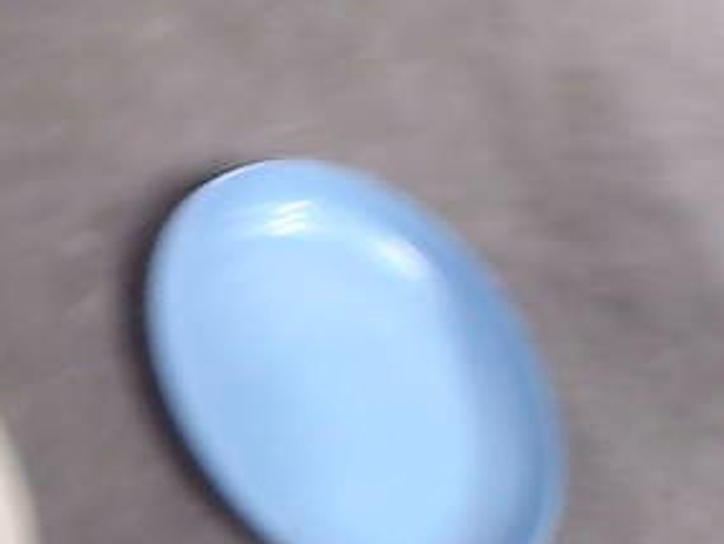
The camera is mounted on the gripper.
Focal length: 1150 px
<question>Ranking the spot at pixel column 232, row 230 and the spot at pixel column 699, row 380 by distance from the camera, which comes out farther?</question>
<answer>The spot at pixel column 699, row 380</answer>
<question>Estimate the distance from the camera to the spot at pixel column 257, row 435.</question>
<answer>17.6 inches</answer>
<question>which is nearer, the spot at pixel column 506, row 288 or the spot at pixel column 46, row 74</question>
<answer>The spot at pixel column 46, row 74</answer>
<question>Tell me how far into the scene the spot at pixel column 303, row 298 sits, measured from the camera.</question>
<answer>19.8 inches</answer>
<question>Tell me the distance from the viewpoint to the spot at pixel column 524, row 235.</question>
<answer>25.3 inches</answer>
